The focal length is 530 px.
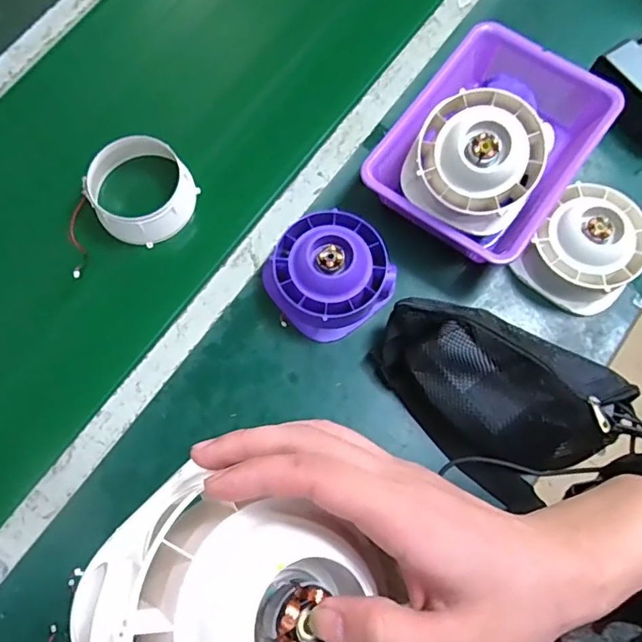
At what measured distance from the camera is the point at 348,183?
0.69 meters

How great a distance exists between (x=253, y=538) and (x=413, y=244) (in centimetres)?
52.5

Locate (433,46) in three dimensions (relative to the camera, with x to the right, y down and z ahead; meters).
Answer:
(0.149, -0.365, 0.738)

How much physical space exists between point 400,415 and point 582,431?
184 mm

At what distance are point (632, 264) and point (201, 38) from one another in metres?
0.64

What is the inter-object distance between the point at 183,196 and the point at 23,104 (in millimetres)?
288

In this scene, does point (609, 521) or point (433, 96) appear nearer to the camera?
point (609, 521)

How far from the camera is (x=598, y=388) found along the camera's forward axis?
54.9 centimetres

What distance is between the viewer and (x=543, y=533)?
219 mm

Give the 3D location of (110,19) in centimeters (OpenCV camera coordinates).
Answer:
(-29.7, -42.4, 75.3)

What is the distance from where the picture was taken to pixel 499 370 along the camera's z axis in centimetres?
55.7

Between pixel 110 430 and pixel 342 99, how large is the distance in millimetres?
521

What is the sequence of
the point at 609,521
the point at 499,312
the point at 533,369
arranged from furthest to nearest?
1. the point at 499,312
2. the point at 533,369
3. the point at 609,521

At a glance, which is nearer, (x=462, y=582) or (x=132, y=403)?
(x=462, y=582)

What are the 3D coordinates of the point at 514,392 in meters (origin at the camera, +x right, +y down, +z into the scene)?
(0.197, 0.074, 0.551)

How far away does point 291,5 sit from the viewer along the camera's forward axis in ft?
2.53

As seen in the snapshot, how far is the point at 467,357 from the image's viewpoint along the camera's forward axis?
56.5 centimetres

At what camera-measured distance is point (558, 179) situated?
2.046 ft

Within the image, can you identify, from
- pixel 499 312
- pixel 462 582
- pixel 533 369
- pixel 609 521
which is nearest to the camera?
pixel 462 582

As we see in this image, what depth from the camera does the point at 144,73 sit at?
0.76 metres

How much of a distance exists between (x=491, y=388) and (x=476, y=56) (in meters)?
0.42

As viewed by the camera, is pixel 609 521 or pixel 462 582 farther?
pixel 609 521

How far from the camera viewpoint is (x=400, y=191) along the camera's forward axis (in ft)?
2.04
